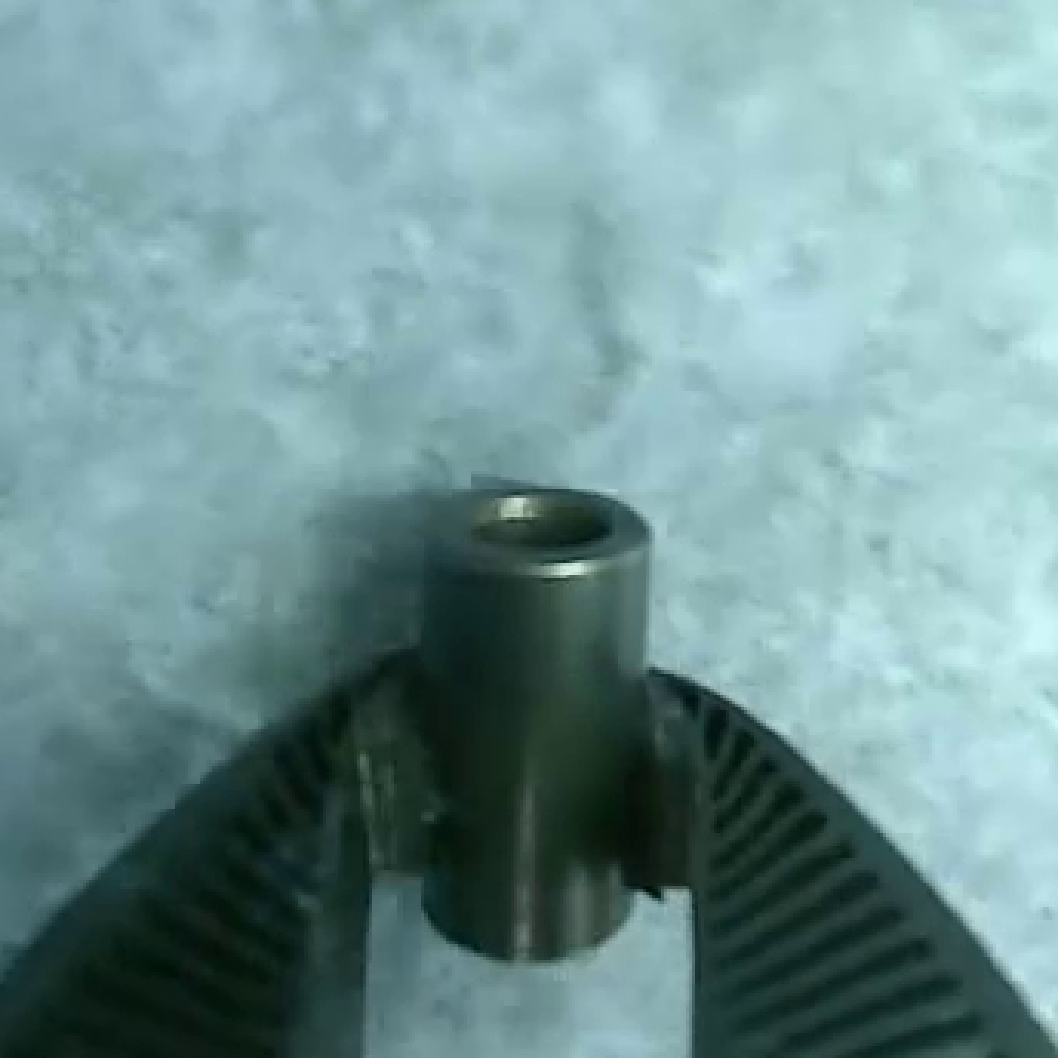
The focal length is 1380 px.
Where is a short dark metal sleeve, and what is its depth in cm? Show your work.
Location: (539, 576)
Endpoints: (529, 958), (537, 491)
Size in pixels = √((537 - 529)² + (958 - 491)²) = 467 px
True size ≈ 3.8 cm
Distance from the camera = focal length · true size / size in pixels = 1380 · 3.8 / 467 = 11.2 cm
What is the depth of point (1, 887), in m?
0.134
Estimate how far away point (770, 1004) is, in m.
0.085
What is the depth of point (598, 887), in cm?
11.1
